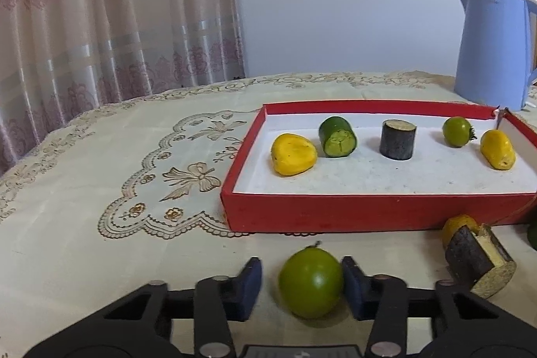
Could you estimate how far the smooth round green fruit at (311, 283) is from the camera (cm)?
12.6 centimetres.
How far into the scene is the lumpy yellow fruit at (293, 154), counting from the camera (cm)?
25.1 centimetres.
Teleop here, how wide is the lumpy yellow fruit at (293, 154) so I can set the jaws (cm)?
4.3 centimetres.
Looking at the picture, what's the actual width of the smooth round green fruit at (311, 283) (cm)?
3.4 centimetres.
